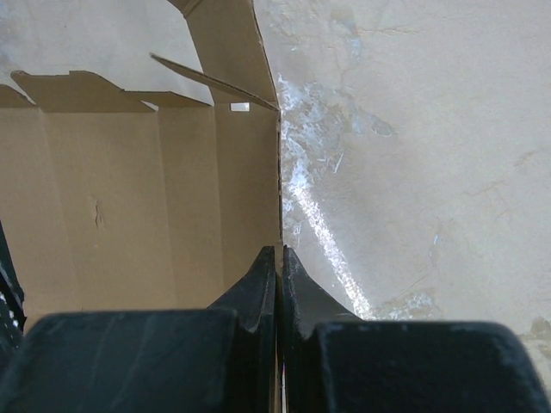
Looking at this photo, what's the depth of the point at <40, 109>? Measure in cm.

It's roughly 25.6 centimetres from the lens.

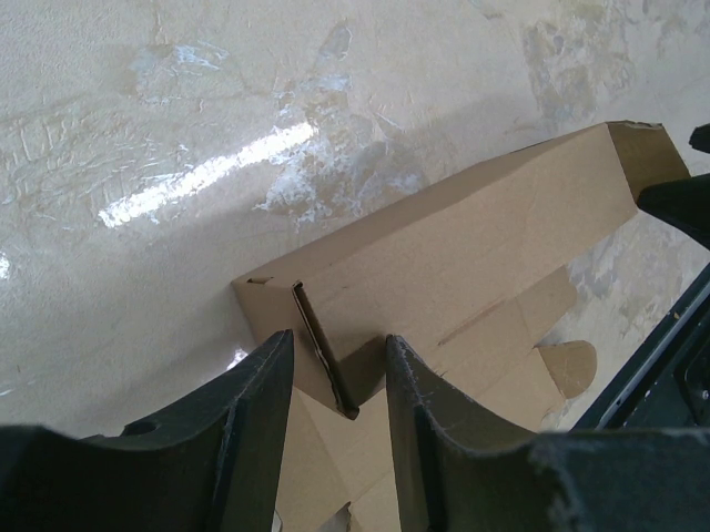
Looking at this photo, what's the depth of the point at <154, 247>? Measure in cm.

It's roughly 19.5 centimetres from the lens.

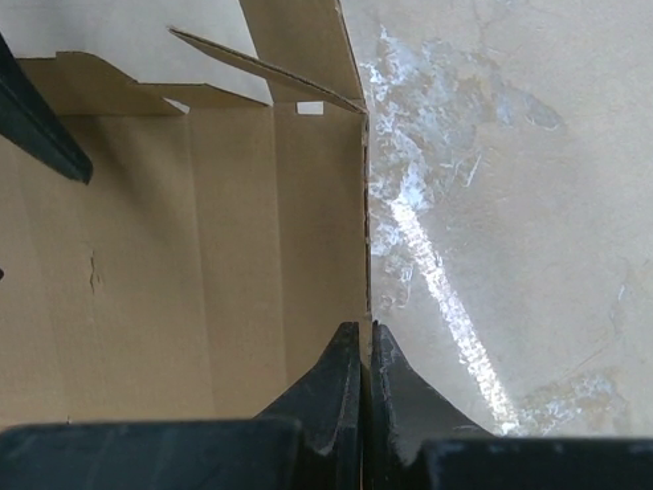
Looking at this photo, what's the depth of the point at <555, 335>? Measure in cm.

It's roughly 29.5 centimetres from the lens.

